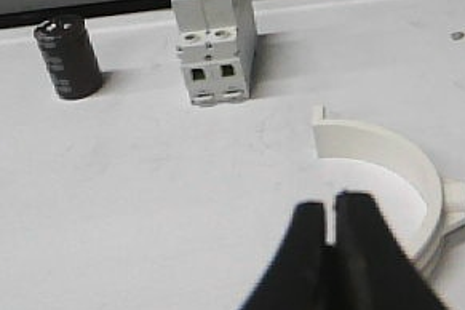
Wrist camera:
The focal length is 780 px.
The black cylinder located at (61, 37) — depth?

~47.7 cm.

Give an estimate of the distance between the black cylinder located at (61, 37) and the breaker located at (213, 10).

~9.8 cm.

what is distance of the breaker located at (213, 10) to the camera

~45.6 cm.

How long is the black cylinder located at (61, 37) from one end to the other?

~5.2 cm.

